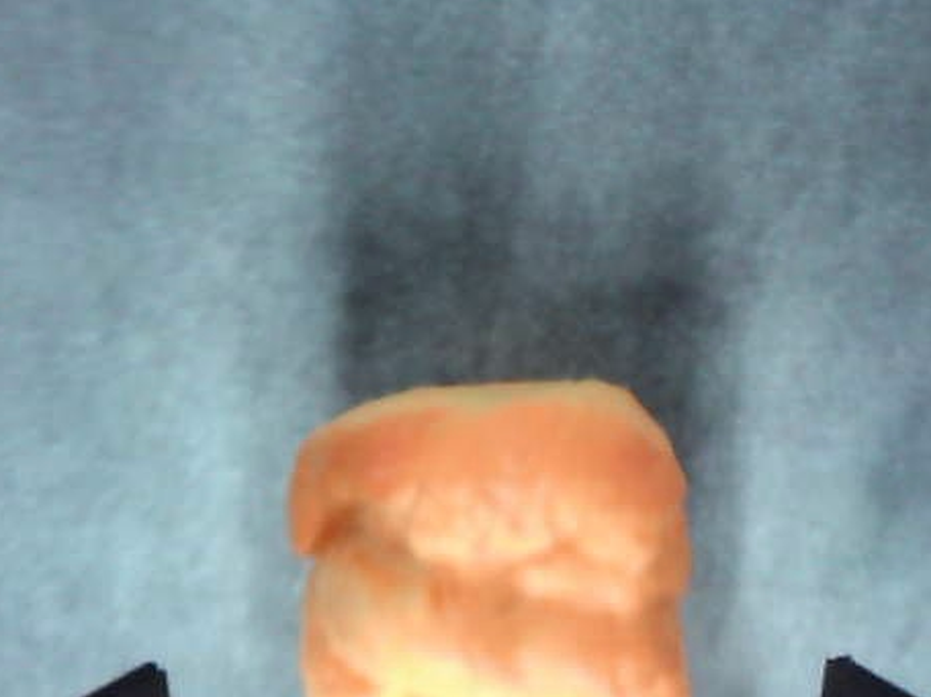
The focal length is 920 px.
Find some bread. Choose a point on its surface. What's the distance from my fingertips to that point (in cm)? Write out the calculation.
Where the fingertips would meet: at (502, 690), depth ≈ 12.3 cm
Bread: at (494, 532), depth ≈ 11.0 cm
Forward = object depth − fingertip depth = 11.0 − 12.3 = -1.3 cm
Right of the fingertips ≈ -0.1 cm
Down from the fingertips ≈ -2.2 cm
Total distance = √(forward² + right² + down²) = √((-1.3)² + (-0.1)² + (-2.2)²) = 2.6 cm
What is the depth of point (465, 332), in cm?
15.3
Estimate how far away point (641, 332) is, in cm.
14.9
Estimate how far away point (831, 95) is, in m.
0.137
